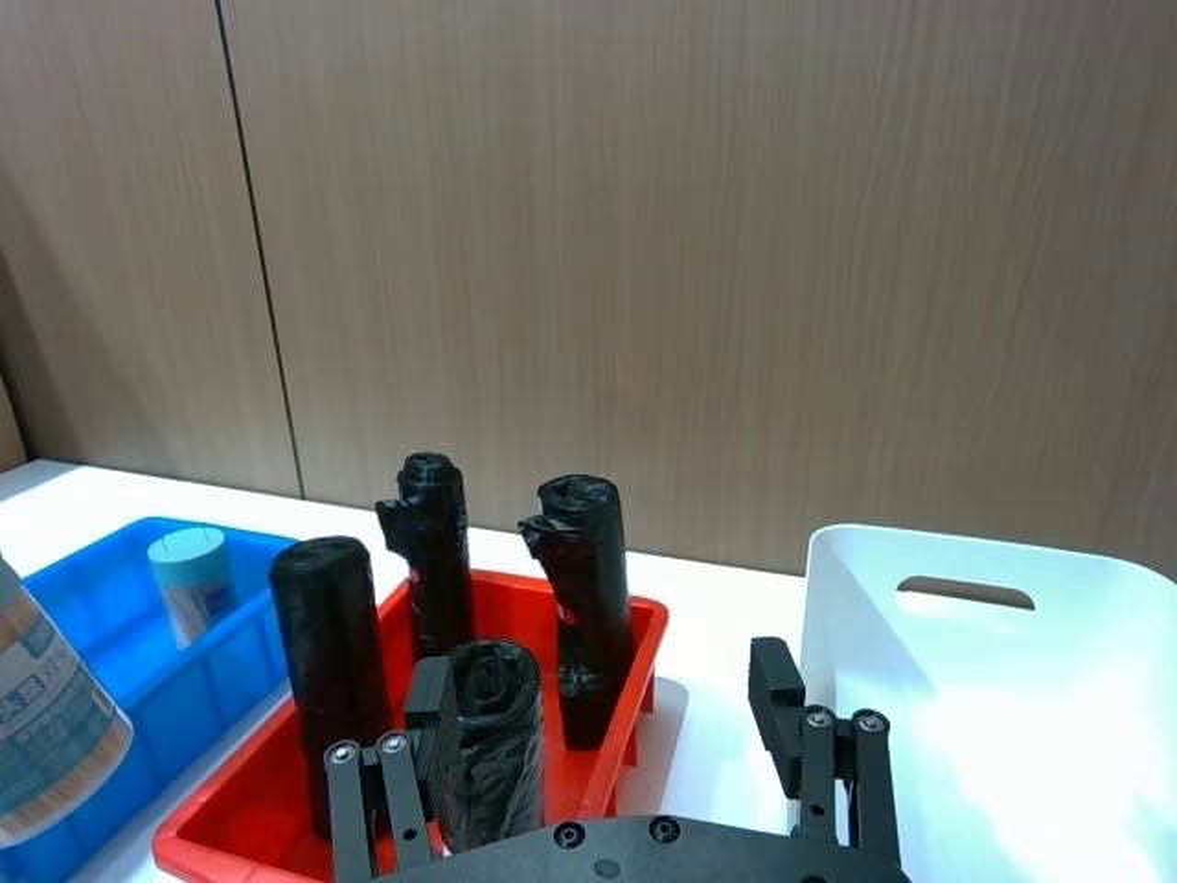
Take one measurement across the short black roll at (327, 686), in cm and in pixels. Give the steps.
Actual span ≈ 4.2 cm
Edge pixels: (292, 692), (383, 678)
Apparent span = √((383 - 292)² + (692 - 678)²) = 92 px
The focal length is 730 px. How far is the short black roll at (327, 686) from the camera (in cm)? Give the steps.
Distance from the camera = focal length × actual span / apparent span = 730 × 4.2 / 92 = 33.3 cm
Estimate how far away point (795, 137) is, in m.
0.507
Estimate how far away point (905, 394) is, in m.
0.548
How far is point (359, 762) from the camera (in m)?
0.132
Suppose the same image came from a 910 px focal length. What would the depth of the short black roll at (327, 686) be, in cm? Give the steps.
Distance from the camera = focal length × actual span / apparent span = 910 × 4.2 / 92 = 41.5 cm
